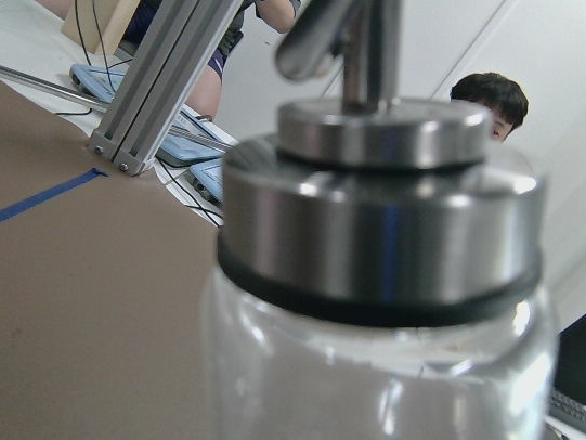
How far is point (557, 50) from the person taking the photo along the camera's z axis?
2110 mm

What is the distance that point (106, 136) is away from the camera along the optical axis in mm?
550

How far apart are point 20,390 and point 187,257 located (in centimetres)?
23.0

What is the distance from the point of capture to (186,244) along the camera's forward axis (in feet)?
1.729

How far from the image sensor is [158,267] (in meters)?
0.468

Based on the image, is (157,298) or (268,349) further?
(157,298)

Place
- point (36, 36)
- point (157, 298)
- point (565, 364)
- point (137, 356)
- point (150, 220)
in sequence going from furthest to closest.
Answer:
point (36, 36), point (565, 364), point (150, 220), point (157, 298), point (137, 356)

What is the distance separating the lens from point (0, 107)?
1.738 ft

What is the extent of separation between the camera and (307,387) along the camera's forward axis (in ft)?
0.875

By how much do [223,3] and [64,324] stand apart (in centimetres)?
32.8

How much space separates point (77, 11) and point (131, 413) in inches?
41.86

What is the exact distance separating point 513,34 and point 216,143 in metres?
1.725

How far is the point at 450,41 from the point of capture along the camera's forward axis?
2.164 metres

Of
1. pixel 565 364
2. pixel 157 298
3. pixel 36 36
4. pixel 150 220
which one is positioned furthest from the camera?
pixel 36 36

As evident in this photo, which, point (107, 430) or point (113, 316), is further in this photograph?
point (113, 316)

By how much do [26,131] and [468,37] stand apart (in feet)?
6.726

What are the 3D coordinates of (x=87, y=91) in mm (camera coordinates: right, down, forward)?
(-377, -235, 922)

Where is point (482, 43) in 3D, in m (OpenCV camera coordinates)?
(0.822, -0.764, 2.146)

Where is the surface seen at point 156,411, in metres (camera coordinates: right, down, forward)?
(-0.091, 0.128, 0.339)

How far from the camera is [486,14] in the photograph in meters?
2.102

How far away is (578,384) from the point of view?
0.735 metres

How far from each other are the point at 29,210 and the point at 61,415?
0.197m

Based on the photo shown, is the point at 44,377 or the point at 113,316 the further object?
the point at 113,316
